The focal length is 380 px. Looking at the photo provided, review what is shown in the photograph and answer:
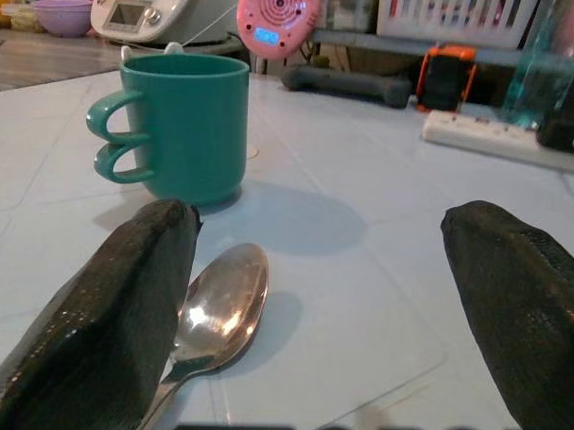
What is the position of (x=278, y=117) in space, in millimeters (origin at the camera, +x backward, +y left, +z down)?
(-465, 11, -120)

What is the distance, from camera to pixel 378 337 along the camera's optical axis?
179 mm

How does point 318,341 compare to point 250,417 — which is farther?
point 318,341

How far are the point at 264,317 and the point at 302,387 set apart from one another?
0.041 meters

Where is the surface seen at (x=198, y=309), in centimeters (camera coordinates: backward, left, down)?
(-16.4, 3.8, 4.0)

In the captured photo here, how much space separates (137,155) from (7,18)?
112.2 cm

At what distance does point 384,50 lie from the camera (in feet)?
1.976

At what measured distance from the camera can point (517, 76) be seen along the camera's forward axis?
1.633 feet

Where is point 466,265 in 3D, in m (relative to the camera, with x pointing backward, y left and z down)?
(-0.088, -0.042, 0.012)

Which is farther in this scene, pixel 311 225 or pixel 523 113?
pixel 523 113

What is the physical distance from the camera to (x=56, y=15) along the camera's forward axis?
897 mm

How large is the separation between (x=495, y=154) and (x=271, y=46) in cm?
38.9

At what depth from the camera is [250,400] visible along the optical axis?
148 millimetres

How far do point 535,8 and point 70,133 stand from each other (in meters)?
0.607

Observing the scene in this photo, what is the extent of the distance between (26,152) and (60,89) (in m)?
0.239

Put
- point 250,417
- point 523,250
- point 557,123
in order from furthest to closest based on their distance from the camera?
1. point 557,123
2. point 250,417
3. point 523,250

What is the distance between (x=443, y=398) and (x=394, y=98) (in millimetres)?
450

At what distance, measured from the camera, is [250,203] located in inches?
10.96

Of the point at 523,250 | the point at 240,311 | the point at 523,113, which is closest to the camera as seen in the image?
the point at 523,250

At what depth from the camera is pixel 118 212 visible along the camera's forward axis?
0.843 feet

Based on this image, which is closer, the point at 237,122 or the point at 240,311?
the point at 240,311

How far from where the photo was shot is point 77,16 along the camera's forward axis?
0.913 m

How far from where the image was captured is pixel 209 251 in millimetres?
227
